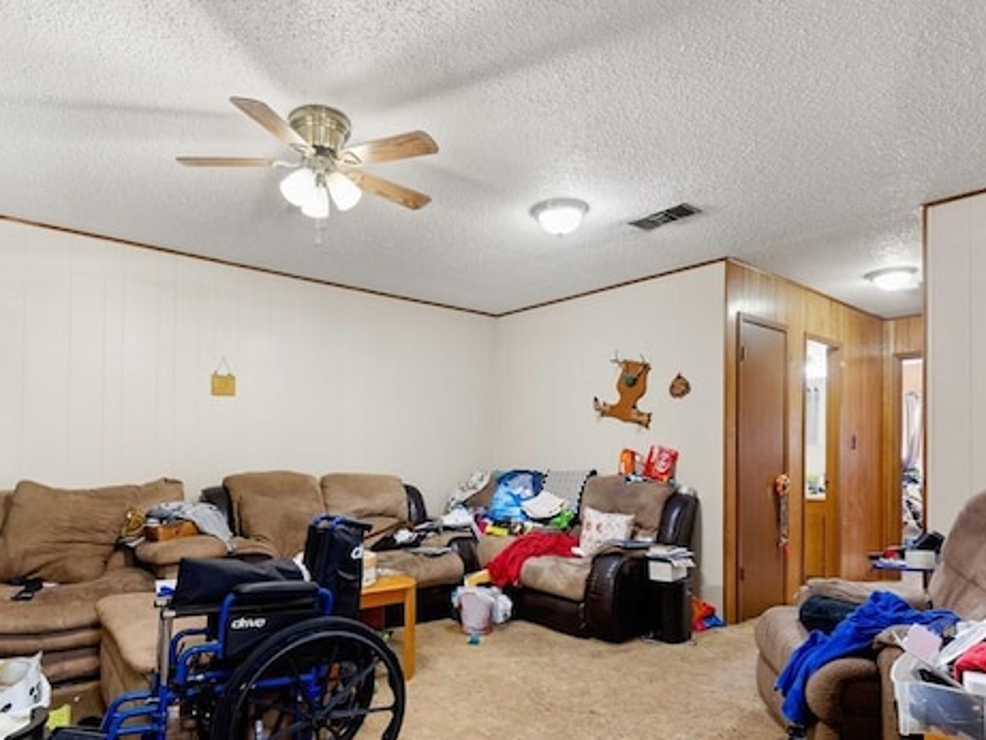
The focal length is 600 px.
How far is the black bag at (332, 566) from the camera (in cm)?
220.1
